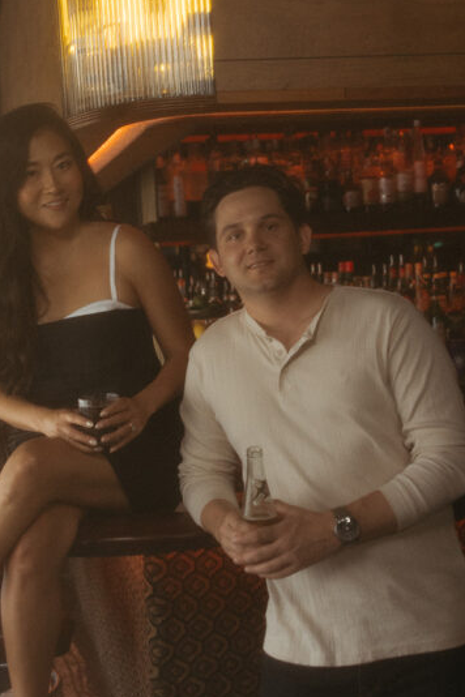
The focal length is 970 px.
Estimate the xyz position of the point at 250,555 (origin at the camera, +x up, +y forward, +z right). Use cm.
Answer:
(-33, 154, 3)

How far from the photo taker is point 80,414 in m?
2.06

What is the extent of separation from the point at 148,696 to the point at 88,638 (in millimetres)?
602

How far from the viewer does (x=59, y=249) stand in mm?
2370

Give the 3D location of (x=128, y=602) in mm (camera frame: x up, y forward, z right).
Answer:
(-589, 2237, -241)

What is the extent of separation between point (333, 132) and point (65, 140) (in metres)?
2.77

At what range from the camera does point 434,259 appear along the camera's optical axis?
517cm

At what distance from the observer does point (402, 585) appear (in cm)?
158

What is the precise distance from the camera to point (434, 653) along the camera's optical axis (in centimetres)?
156

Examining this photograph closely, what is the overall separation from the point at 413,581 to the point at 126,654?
0.97m

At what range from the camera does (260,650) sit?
220cm

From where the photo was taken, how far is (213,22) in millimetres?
2821

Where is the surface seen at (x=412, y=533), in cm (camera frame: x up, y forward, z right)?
(-30, 161, 29)

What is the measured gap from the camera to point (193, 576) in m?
2.15

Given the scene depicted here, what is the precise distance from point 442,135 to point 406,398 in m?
3.77

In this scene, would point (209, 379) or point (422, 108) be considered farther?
point (422, 108)

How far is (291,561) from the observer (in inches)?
59.8

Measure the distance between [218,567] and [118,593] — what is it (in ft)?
0.92

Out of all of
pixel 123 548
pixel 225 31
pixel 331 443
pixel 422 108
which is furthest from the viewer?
pixel 422 108

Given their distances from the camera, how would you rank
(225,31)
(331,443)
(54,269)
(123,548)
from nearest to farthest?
(331,443)
(123,548)
(54,269)
(225,31)

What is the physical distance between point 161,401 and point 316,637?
78 centimetres

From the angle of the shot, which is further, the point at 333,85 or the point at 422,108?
the point at 422,108

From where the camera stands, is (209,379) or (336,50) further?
(336,50)
